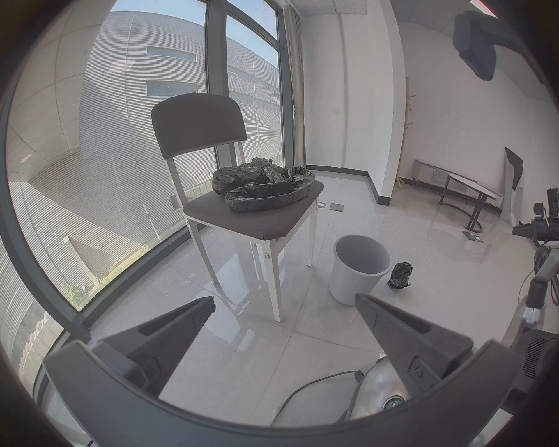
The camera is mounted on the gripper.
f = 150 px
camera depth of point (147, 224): 0.75m.
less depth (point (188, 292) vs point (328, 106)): Point (188, 292).
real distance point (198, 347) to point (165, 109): 0.81m.
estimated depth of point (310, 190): 0.43m.
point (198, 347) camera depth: 0.42m.
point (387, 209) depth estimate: 1.29m.
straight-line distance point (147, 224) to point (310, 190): 0.97m.
